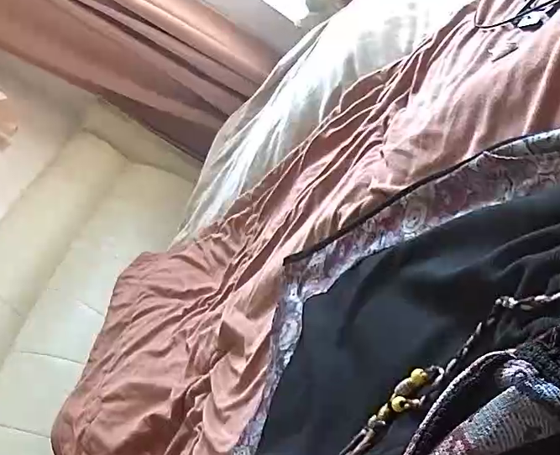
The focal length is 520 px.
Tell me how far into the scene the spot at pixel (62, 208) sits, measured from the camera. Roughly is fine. About 156 cm.
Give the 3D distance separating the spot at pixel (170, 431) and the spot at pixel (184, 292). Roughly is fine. About 35 cm.
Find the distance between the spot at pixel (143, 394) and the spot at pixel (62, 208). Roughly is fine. About 88 cm.
